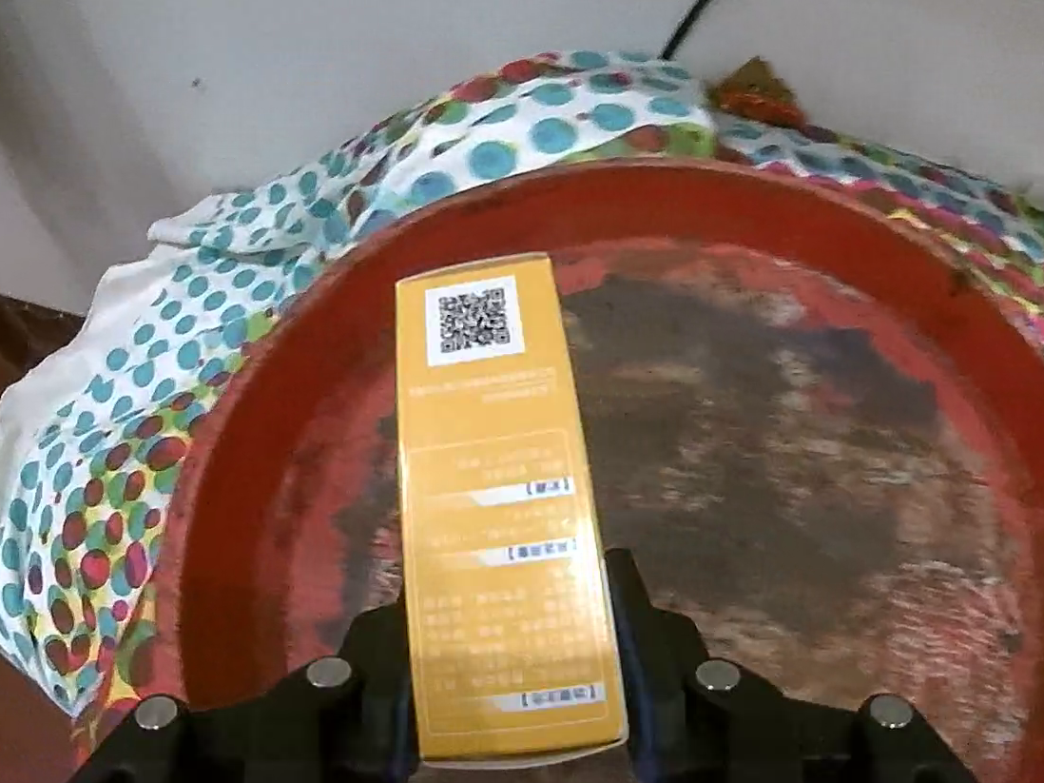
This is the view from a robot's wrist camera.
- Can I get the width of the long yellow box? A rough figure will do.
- 1 inch
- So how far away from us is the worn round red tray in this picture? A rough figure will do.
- 7 inches
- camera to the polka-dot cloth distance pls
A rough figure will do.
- 12 inches
